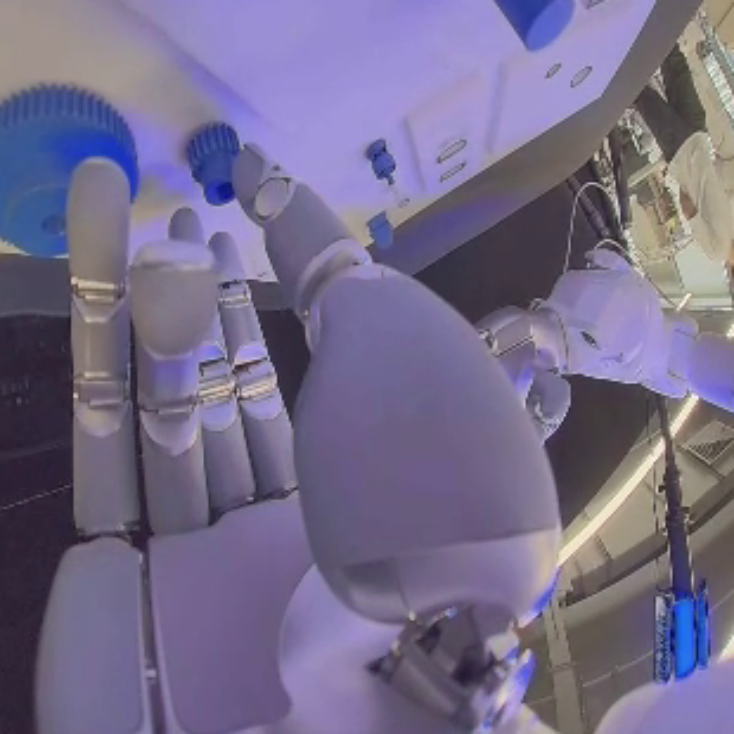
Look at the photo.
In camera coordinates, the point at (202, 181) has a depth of 9.8 cm.
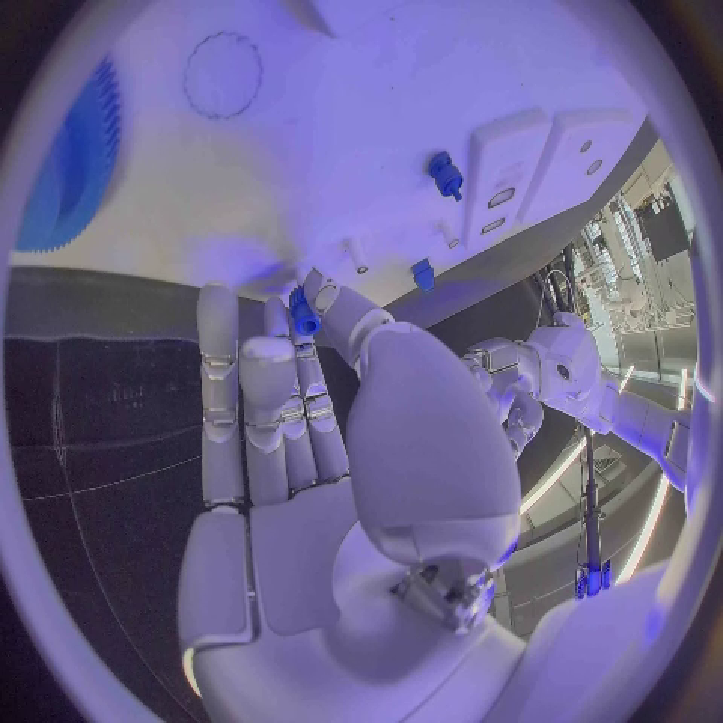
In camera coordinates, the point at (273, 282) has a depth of 13.5 cm.
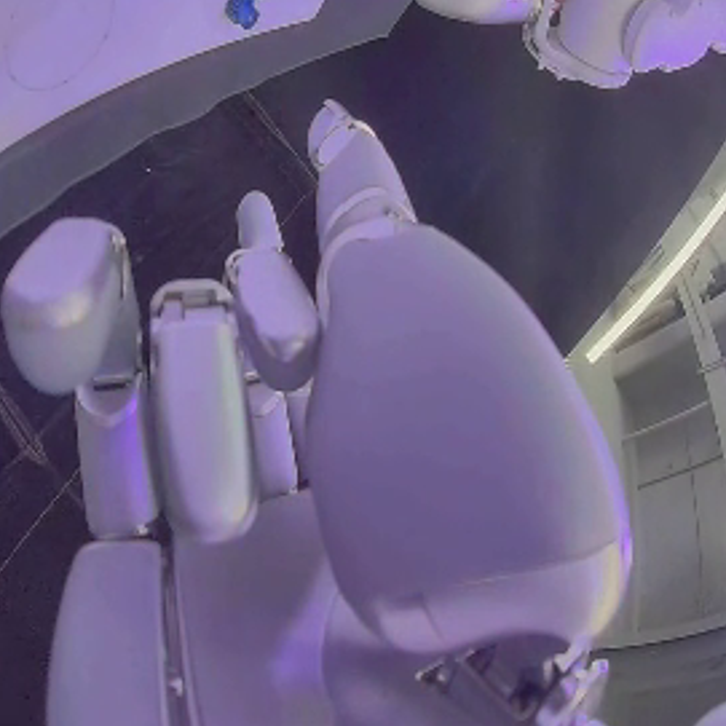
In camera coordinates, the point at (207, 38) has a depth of 21.8 cm.
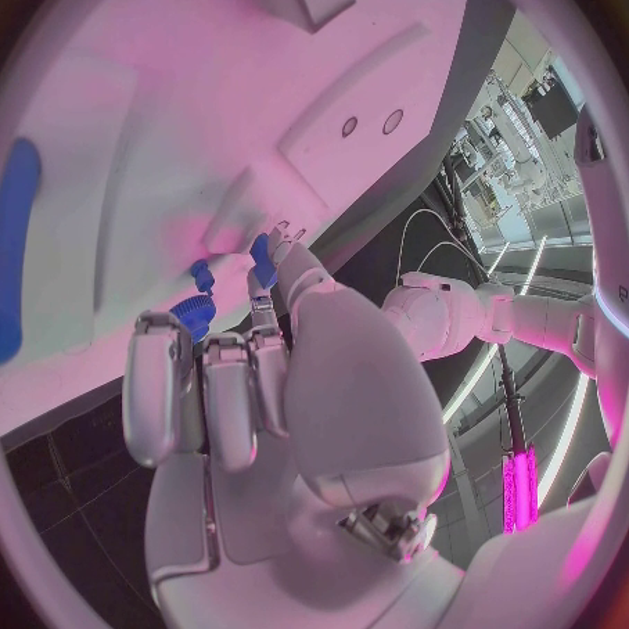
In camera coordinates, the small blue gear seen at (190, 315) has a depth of 14.2 cm.
